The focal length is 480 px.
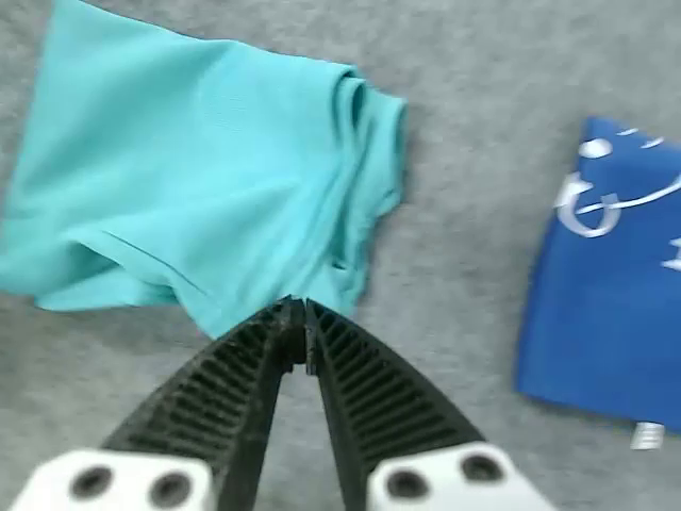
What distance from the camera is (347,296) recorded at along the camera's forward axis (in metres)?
0.25

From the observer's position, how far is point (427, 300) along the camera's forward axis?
0.853ft

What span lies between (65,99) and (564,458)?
323 millimetres

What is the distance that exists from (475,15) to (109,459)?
0.28 metres

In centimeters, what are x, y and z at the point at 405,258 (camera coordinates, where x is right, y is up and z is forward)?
(3.8, -0.5, 25.9)

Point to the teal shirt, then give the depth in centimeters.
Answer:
(214,181), 24.7 centimeters

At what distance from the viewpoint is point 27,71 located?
24.0cm

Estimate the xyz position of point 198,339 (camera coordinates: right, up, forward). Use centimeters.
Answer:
(-6.9, -4.5, 24.5)

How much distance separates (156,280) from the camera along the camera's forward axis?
236mm

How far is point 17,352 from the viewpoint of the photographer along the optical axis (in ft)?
0.77

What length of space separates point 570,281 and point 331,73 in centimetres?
16.5

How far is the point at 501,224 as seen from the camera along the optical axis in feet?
0.88

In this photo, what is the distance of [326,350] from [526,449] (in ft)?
0.67

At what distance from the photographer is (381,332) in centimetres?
25.7

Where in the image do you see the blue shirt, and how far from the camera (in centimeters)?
(607,276), 25.8 centimeters

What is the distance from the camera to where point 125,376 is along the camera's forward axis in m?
0.24
